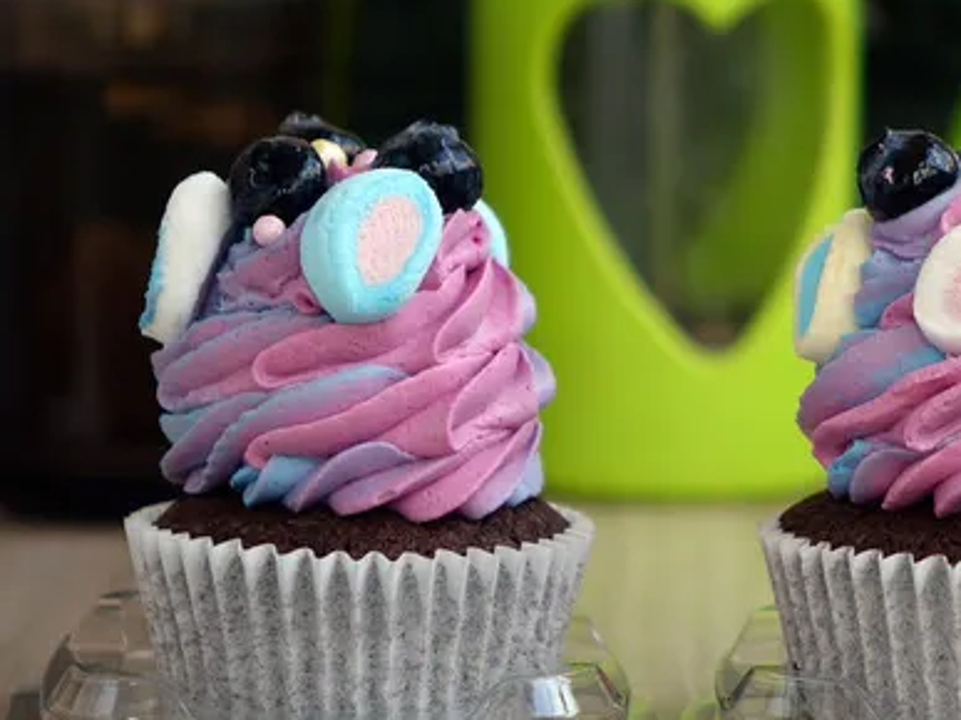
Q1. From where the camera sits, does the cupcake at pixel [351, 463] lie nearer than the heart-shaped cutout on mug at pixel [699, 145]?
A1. yes

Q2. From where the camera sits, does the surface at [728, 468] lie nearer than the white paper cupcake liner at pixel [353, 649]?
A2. no

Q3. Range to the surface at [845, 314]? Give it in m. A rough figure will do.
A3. approximately 0.58 m

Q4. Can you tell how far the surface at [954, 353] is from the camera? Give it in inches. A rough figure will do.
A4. approximately 22 in

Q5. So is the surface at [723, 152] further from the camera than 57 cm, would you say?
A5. yes

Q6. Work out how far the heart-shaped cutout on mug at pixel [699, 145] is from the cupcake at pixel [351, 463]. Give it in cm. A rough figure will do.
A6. approximately 24 cm

